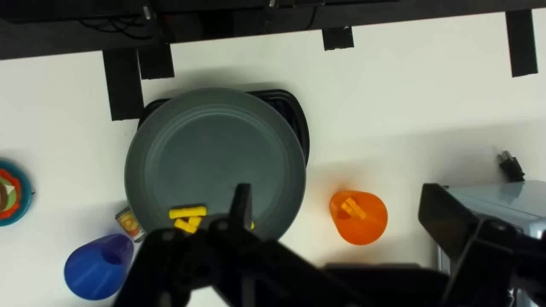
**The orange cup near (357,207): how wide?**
Approx. 3.0 in

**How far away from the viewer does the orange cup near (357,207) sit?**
Approx. 17.7 in

